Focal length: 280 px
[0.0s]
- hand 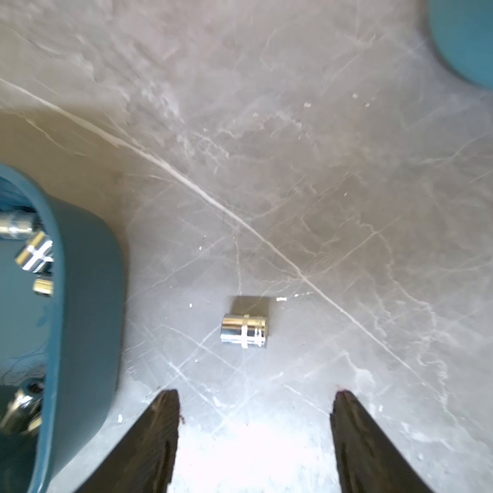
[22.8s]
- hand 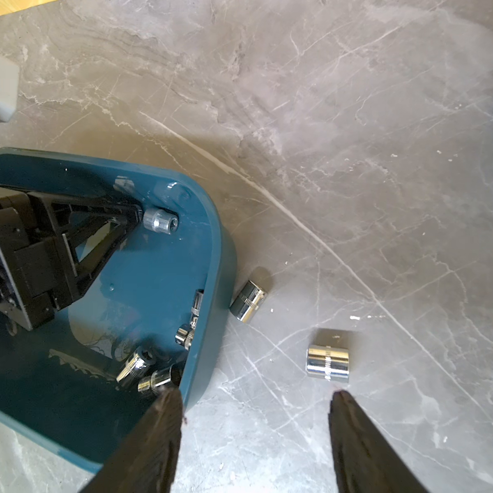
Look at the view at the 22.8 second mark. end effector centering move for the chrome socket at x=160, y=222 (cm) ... left 7.3, then up 0.4
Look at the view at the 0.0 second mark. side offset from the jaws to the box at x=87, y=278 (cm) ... left 8.0
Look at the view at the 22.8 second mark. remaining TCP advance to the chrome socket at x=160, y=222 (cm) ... 14.9
